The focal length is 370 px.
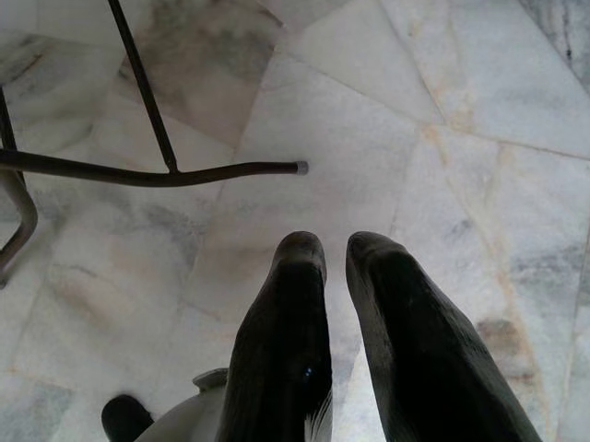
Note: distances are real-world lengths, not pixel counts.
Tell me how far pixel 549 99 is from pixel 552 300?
1.284ft

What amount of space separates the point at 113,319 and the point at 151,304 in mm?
77

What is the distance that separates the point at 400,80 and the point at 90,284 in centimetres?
74.0

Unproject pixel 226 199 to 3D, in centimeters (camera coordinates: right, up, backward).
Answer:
(-13.5, 3.6, -73.2)

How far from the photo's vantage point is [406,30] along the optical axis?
796mm

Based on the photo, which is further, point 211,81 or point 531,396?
point 211,81

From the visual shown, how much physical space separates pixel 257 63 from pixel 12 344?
0.744m

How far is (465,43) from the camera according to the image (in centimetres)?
77.8

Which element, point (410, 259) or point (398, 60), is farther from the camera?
point (398, 60)

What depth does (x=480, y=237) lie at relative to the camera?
26.73 inches

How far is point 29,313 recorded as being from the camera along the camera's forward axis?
0.717 metres

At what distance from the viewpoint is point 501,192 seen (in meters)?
0.695

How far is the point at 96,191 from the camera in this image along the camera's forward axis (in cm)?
76.9

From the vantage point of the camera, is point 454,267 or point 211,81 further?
point 211,81

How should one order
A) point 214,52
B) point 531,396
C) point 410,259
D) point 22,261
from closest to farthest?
point 410,259 < point 531,396 < point 22,261 < point 214,52

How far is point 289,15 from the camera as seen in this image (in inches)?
32.78

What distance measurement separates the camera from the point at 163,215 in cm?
73.7

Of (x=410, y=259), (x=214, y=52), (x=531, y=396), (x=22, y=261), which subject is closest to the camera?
(x=410, y=259)

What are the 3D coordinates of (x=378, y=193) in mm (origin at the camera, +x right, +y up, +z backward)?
(159, 46, -711)

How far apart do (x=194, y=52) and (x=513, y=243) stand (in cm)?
77.6

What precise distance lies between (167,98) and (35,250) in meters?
0.415

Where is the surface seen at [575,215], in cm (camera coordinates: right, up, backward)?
(51.2, 0.4, -67.5)

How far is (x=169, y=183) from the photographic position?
582 mm
